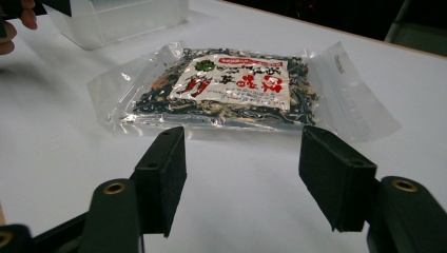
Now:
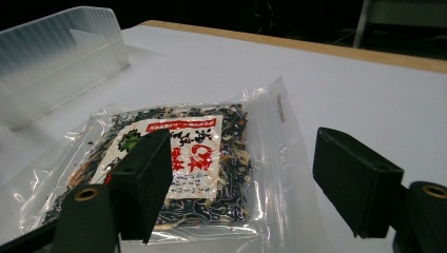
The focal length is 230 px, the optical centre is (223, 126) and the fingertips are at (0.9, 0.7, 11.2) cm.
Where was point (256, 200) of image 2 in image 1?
[324, 115]
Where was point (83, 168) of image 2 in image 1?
[164, 78]
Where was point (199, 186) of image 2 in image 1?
[274, 100]
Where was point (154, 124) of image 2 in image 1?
[225, 58]
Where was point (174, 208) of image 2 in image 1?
[255, 110]
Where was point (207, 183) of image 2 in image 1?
[281, 99]
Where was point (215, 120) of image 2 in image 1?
[281, 63]
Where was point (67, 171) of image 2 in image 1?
[149, 79]
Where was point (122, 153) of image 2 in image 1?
[200, 72]
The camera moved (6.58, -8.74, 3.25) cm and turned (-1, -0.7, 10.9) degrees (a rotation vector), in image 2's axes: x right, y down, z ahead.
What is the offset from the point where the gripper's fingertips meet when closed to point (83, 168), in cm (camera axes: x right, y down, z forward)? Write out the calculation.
Same point in image 1: (164, 78)
Lens distortion: small
Without the rotation = (164, 78) rotated by (1, 0.7, -10.9) degrees = (158, 86)
Shift in y = 86 - 168 = -82 px
Pixels from centre = 86 - 126 = -40 px
Depth = (focal length * move down - pixels from centre * move ahead) / shift = (230 * (-8.74) - (-40) * 3.25) / (-82) = (-2010.2 - (-130)) / (-82) = -1880.2 / (-82) = 22.9 cm
Right of the camera = (x - centre x) * depth / focal length = (83 - 223) * 22.9 / 230 = -13.9 cm
Down from the camera = (y - centre y) * depth / focal length = (168 - 126) * 22.9 / 230 = 4.2 cm
Offset = (right, down, depth) - fingertips = (-13.9, 4.2, 22.9) - (0.9, 0.7, 11.2) = (-14.8, 3.5, 11.7) cm
Is that point where the fingertips would close? no
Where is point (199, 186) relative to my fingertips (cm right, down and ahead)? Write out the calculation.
Same point in image 1: (274, 100)
Lens distortion: small
Without the rotation = (274, 100) rotated by (1, 0.7, -10.9) degrees = (271, 86)
Shift in y = 86 - 186 = -100 px
Pixels from centre = 86 - 126 = -40 px
Depth = (focal length * move down - pixels from centre * move ahead) / shift = (230 * (-8.74) - (-40) * 3.25) / (-100) = (-2010.2 - (-130)) / (-100) = -1880.2 / (-100) = 18.8 cm
Right of the camera = (x - centre x) * depth / focal length = (199 - 223) * 18.8 / 230 = -2.0 cm
Down from the camera = (y - centre y) * depth / focal length = (186 - 126) * 18.8 / 230 = 4.9 cm
Offset = (right, down, depth) - fingertips = (-2.0, 4.9, 18.8) - (0.9, 0.7, 11.2) = (-2.9, 4.2, 7.6) cm
Is that point where the fingertips would close? no
